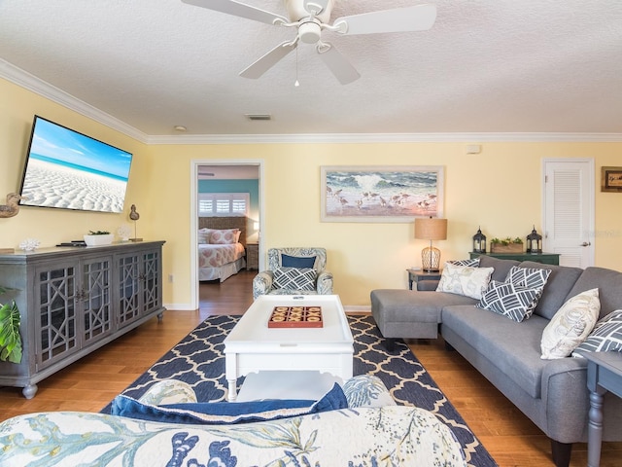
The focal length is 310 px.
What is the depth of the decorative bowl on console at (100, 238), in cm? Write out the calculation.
Opposite edges: (83, 239), (114, 237)
True size ≈ 28.8 cm
Apparent size = √((114 - 83)² + (239 - 237)²) = 31 px
Distance from the camera = focal length × true size / apparent size = 310 × 28.8 / 31 = 288.0 cm
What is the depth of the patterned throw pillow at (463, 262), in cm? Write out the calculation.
Opposite edges: (447, 262), (480, 259)
True size ≈ 35.5 cm
Apparent size = √((480 - 447)² + (262 - 259)²) = 33 px
Distance from the camera = focal length × true size / apparent size = 310 × 35.5 / 33 = 333.5 cm
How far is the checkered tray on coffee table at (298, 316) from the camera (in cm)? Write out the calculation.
Opposite edges: (269, 317), (322, 316)
True size ≈ 37.9 cm
Apparent size = √((322 - 269)² + (317 - 316)²) = 53 px
Distance from the camera = focal length × true size / apparent size = 310 × 37.9 / 53 = 221.7 cm
